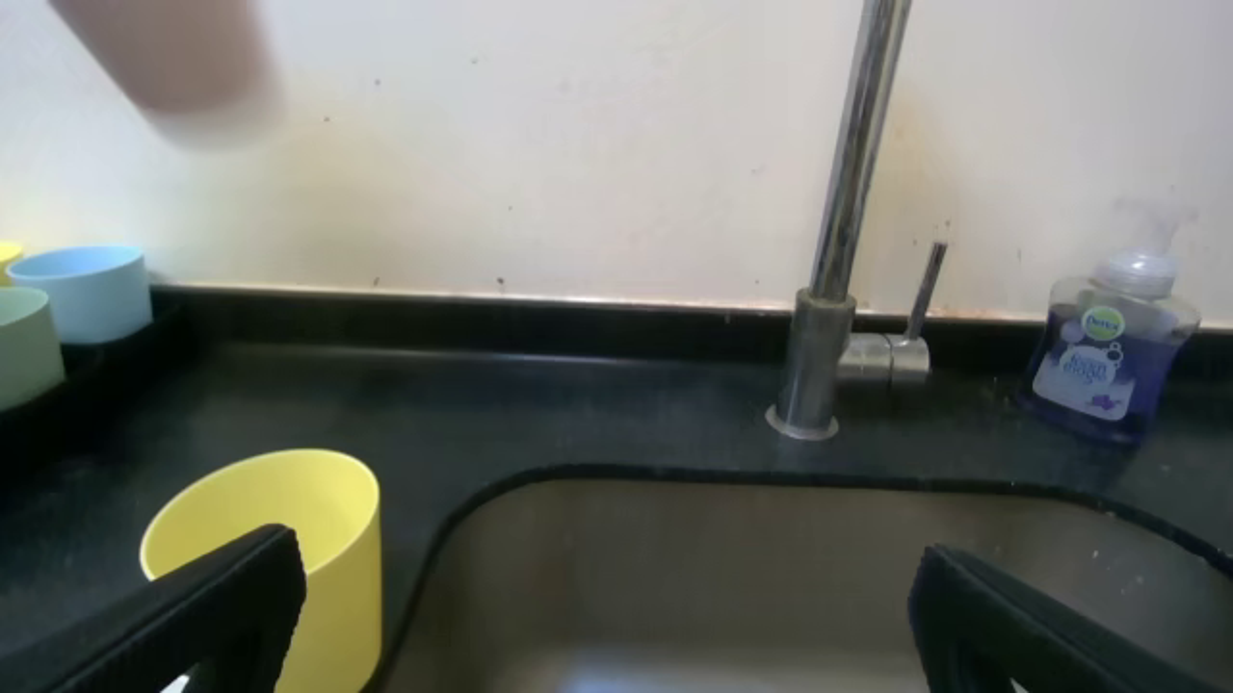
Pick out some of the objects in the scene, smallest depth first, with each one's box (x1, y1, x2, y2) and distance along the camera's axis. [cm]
- yellow cup: [141, 450, 381, 693], 25.9 cm
- kitchen sink: [381, 479, 1233, 693], 35.0 cm
- metal faucet: [767, 0, 946, 441], 39.2 cm
- black tray: [0, 304, 197, 485], 41.1 cm
- light blue cup: [8, 244, 152, 345], 42.9 cm
- purple soap bottle: [1017, 200, 1200, 445], 43.6 cm

